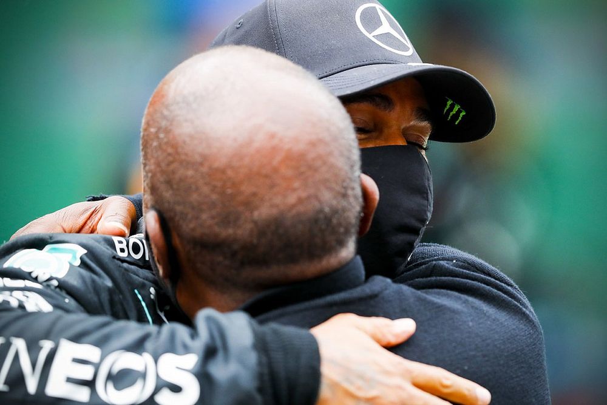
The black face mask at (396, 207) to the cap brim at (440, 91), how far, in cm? 13
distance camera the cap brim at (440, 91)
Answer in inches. 29
